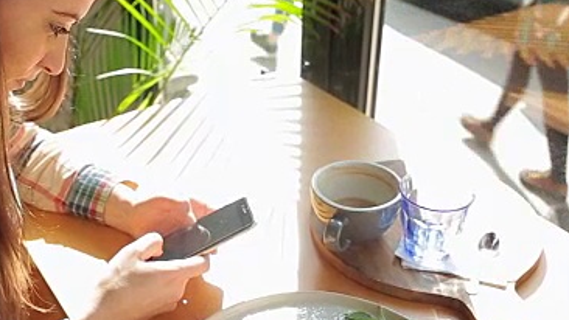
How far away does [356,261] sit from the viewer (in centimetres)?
86

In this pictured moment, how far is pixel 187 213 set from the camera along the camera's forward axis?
93 cm

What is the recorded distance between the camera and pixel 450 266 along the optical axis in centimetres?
85

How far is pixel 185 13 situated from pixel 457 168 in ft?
2.84

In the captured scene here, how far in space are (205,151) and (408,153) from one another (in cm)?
28

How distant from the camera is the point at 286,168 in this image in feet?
3.49

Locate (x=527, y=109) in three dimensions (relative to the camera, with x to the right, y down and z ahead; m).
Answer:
(0.41, -0.08, 1.38)

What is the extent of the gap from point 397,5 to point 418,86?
0.17 metres

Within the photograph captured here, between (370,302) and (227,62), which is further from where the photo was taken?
(227,62)

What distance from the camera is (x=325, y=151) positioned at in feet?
3.61

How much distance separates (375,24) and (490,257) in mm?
755

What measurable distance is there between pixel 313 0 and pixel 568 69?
484 millimetres

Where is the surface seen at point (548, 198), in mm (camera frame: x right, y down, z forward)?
(437, 64, 1360)

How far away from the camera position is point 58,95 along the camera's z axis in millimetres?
985

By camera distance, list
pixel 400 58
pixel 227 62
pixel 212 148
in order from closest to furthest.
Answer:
pixel 212 148 < pixel 400 58 < pixel 227 62

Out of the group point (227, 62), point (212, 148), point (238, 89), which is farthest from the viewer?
point (227, 62)

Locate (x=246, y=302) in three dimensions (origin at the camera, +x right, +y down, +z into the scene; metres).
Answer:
(-0.04, 0.14, 0.80)

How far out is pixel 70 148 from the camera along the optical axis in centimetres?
106

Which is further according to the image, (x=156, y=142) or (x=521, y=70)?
(x=521, y=70)

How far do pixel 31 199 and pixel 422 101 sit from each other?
0.87 metres

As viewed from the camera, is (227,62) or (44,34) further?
(227,62)

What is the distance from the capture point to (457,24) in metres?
1.47

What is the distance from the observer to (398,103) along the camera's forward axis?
1.63m
